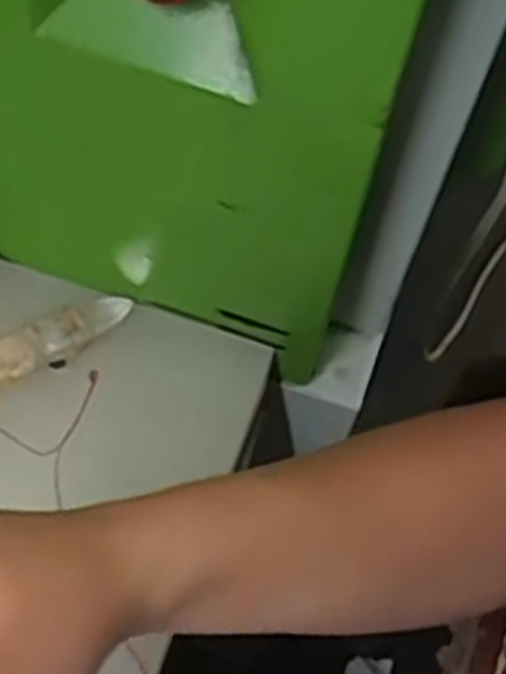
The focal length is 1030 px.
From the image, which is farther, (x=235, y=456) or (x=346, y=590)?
(x=235, y=456)

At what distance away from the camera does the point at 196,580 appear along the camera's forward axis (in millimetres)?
321

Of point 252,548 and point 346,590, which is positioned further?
point 346,590

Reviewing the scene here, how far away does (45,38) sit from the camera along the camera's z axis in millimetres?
436

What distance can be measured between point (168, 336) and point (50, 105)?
14.4cm

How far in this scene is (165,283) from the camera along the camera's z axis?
0.555 metres

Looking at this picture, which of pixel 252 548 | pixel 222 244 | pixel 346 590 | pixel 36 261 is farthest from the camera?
pixel 36 261

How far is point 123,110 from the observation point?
18.11 inches

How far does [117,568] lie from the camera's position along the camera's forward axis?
0.995 feet

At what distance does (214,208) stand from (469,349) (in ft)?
5.925

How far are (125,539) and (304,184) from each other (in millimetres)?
201

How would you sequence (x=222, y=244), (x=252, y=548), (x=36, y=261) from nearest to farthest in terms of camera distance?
(x=252, y=548), (x=222, y=244), (x=36, y=261)

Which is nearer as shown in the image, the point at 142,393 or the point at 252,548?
the point at 252,548

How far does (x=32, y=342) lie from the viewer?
0.534 metres

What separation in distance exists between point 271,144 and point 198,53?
0.048 metres

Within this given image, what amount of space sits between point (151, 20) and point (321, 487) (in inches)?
7.73

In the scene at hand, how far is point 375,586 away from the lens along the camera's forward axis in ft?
1.320

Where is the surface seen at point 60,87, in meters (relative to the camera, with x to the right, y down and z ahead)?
(-0.084, -0.108, 0.461)

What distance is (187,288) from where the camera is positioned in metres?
0.552

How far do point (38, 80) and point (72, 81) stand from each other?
0.058ft

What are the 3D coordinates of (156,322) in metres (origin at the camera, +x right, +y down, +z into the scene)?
(-0.053, -0.007, 0.563)

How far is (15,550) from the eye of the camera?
11.12 inches

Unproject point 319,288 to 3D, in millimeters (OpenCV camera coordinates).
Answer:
(33, -24, 520)
